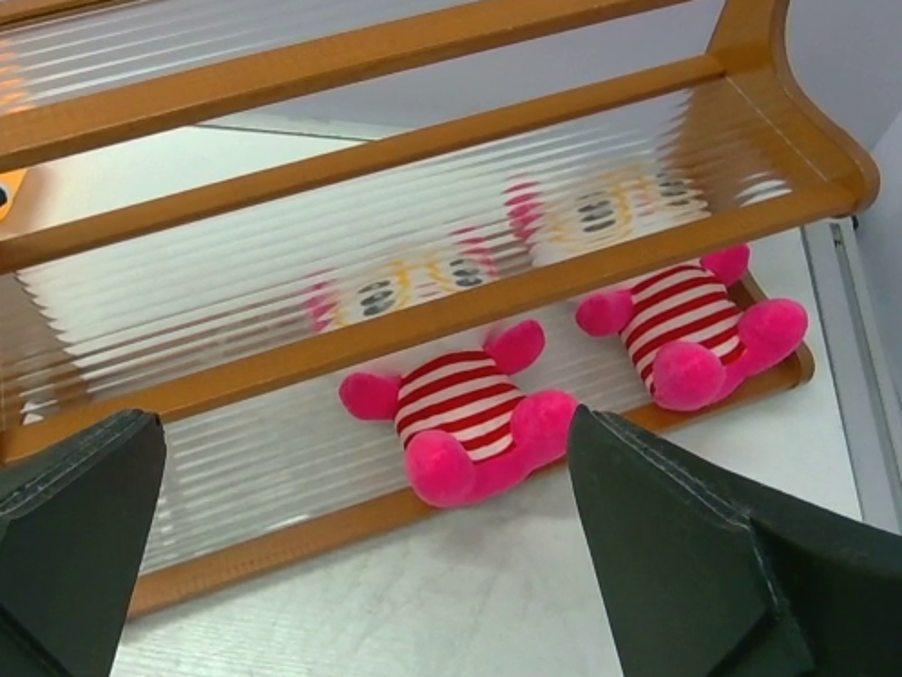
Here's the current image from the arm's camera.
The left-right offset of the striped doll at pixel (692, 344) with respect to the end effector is 20 centimetres right.
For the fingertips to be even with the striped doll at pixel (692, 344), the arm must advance 18 centimetres.
